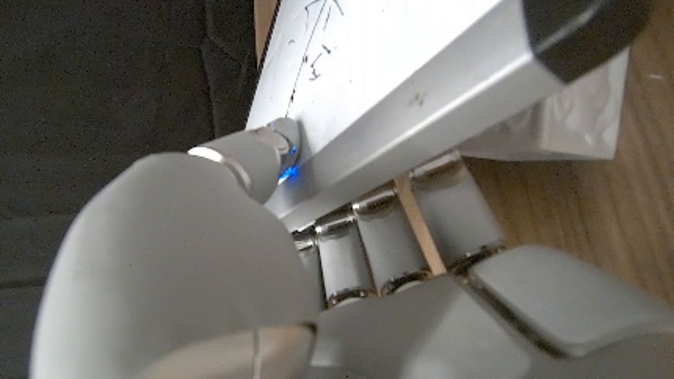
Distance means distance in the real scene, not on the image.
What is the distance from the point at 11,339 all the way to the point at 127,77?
386mm

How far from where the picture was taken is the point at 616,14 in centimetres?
5.1

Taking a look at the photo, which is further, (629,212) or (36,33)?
(36,33)

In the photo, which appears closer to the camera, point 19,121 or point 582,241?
point 582,241

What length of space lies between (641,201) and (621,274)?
0.031 metres

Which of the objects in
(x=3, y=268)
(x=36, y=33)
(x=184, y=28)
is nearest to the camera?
(x=3, y=268)

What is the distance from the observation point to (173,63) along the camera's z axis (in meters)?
0.597

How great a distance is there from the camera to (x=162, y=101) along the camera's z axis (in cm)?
56.4

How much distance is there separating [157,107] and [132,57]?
93 mm

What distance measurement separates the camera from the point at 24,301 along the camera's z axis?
15.36 inches

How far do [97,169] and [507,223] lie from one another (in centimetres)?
52.8

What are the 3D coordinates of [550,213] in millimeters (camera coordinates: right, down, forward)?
(110, 13, 198)

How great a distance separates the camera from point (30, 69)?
483 mm

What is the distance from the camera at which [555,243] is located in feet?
0.642

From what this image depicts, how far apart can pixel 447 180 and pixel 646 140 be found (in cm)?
11.5

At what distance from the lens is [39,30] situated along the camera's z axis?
508mm

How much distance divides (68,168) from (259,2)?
430 millimetres

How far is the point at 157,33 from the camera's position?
0.602m

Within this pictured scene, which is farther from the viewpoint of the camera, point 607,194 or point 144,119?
point 144,119

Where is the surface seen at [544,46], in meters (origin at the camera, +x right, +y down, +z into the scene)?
(0.029, -0.018, 0.055)

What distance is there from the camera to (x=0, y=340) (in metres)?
0.367

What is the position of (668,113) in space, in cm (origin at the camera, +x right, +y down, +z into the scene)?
(13.4, -2.8, 16.3)

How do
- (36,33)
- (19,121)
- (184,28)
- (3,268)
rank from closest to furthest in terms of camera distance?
(3,268), (19,121), (36,33), (184,28)
